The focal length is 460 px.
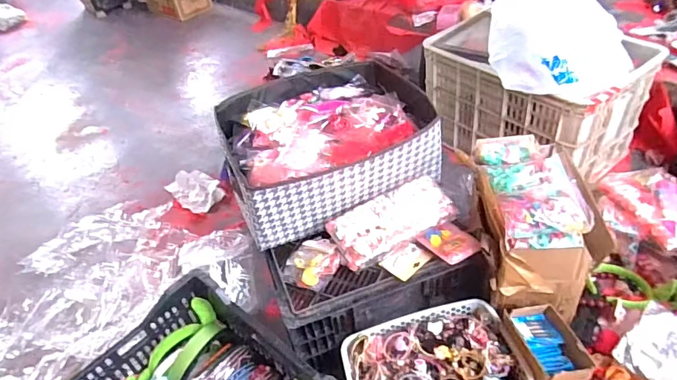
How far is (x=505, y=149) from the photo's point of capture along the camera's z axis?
3.084 ft

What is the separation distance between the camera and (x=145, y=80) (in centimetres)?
206.3

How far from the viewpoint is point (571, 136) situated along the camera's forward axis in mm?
1059

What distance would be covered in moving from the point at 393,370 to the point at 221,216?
683 mm

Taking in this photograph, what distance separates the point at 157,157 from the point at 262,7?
1.088 metres

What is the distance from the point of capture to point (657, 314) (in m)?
0.841

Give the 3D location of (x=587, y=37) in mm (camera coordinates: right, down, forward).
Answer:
(566, -347, 1051)

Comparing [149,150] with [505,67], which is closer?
[505,67]

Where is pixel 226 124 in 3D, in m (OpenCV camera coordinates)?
(-0.244, -0.143, 1.004)

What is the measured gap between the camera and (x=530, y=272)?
2.559 feet

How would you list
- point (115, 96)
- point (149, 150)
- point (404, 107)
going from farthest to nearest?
point (115, 96) → point (149, 150) → point (404, 107)

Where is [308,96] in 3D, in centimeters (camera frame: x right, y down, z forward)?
(-7.0, -21.9, 108.0)

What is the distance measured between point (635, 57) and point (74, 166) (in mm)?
1724

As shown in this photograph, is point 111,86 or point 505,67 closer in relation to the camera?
point 505,67

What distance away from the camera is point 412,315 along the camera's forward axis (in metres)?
0.892

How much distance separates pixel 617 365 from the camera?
82.9 centimetres

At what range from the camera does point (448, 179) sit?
1.322m

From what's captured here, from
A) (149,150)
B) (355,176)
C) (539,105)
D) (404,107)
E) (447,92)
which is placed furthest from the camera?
(149,150)

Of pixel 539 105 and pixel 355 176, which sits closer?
pixel 355 176

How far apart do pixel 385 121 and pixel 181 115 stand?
107.7 centimetres

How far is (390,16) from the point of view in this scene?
1826 mm

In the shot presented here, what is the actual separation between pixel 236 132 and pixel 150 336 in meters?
0.438

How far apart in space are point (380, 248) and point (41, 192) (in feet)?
4.019
